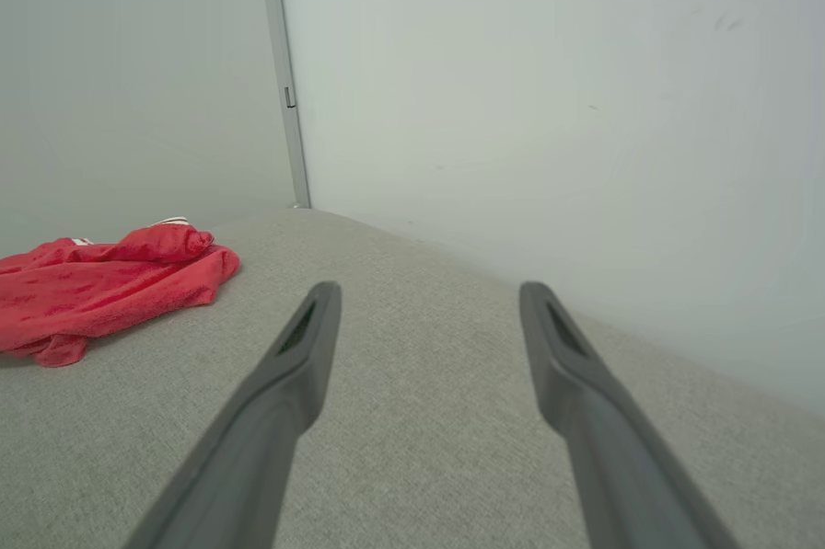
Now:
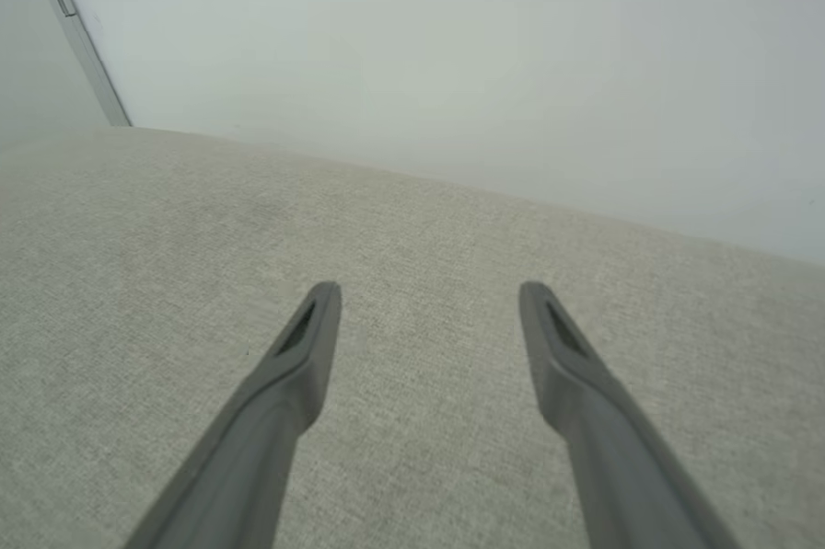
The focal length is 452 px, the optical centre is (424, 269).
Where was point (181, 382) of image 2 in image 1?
[459, 498]
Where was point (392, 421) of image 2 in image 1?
out of view
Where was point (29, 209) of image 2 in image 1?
[285, 291]
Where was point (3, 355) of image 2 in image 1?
[306, 435]
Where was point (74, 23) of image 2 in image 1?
[292, 114]
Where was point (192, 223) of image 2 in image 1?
[428, 340]
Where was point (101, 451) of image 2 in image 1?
[410, 547]
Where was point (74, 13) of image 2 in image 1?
[294, 105]
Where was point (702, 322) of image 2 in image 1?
out of view
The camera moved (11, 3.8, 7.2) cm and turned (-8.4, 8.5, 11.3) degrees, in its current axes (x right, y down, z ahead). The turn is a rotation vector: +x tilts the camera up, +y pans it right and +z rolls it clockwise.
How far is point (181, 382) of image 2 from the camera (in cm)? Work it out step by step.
Match in image 1: (459, 498)
Lens distortion: small
Corrected for the turn = (459, 498) rotated by (8.4, -8.5, -11.3) degrees = (427, 415)
Disparity in x = 427 - 181 = 246 px
Pixels from centre = 427 - 424 = 3 px
Depth = (focal length × move right - pixels from centre × move ahead) / disparity = (452 × 11 - 3 × 7.2) / 246 = (4972 - 21.6) / 246 = 4950.4 / 246 = 20.1 cm
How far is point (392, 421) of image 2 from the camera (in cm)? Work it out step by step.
Match in image 1: out of view, so can't triangulate
Depth by eye ≈ 18.0 cm
